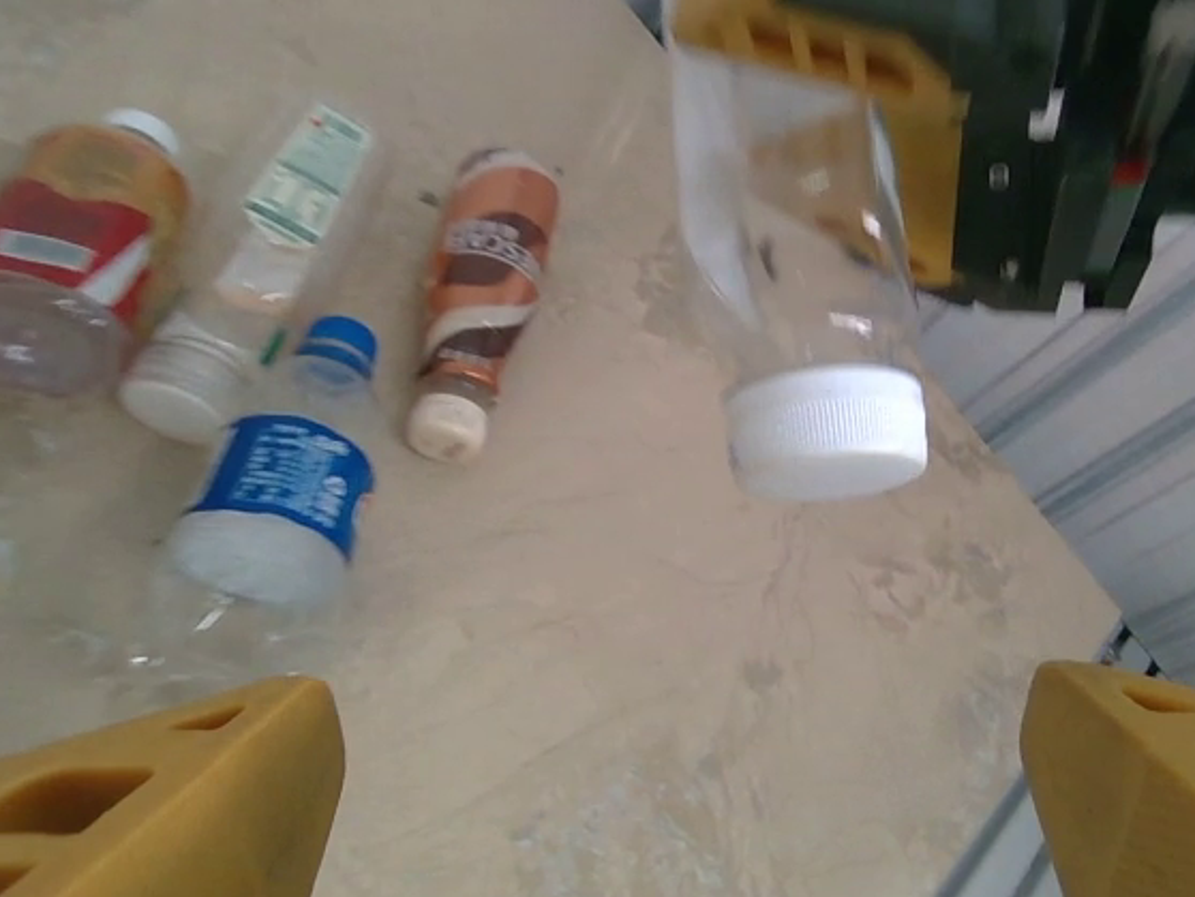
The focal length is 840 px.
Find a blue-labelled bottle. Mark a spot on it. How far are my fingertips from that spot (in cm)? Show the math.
Where the fingertips would meet: pixel (675, 706), depth ≈ 9.4 cm
Blue-labelled bottle: pixel (270, 504), depth ≈ 26.5 cm
Ahead = object depth - fingertip depth = 26.5 - 9.4 = 17.1 cm
Right of the fingertips ≈ -12.8 cm
Down from the fingertips ≈ -0.1 cm
Distance = √(ahead² + right² + down²) = √(17.1² + (-12.8)² + (-0.1)²) = 21.4 cm
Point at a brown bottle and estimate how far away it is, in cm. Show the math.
Location: (482, 292)
Edges: (426, 293), (530, 318)
Size in the image = √((530 - 426)² + (318 - 293)²) = 107 px
Physical size ≈ 4.9 cm
Distance = focal length · physical size / size in the image = 840 · 4.9 / 107 = 38.5 cm
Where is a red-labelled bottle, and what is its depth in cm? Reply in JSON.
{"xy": [78, 247], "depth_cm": 27.8}
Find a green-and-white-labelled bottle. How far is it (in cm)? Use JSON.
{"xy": [270, 247], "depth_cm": 32.8}
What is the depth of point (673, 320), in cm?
52.3
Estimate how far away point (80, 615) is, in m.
0.27
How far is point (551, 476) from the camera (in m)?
0.40
